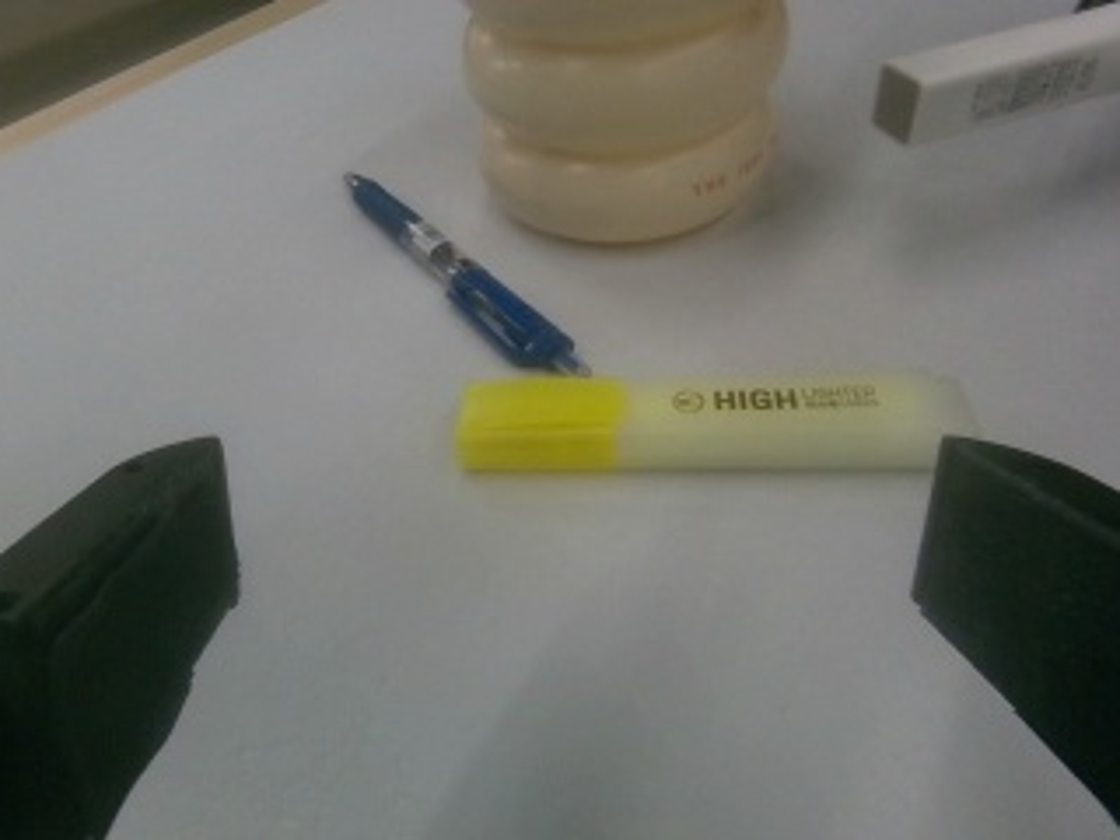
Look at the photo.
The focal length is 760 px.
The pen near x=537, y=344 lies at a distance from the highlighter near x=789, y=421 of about 71 millimetres.
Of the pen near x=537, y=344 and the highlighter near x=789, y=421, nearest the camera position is the highlighter.
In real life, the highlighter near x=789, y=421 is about 121 millimetres long.
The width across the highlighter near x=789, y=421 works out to 20 millimetres.
